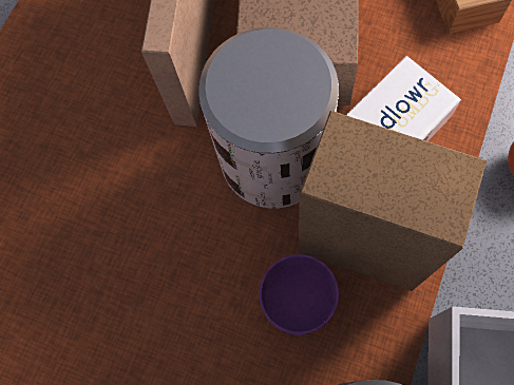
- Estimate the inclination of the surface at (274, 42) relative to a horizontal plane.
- 0 degrees
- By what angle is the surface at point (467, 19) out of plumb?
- 0 degrees
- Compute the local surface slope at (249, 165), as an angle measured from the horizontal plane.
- 90 degrees
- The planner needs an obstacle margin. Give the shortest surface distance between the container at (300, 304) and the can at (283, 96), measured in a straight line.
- 3.7 centimetres
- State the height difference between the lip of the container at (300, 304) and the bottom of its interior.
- 2.1 centimetres
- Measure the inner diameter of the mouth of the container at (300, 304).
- 4.5 centimetres
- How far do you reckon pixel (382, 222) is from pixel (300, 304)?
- 12.9 centimetres
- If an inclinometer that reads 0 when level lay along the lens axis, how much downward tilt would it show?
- 72 degrees
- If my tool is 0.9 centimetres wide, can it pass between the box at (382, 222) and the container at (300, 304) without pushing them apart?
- No
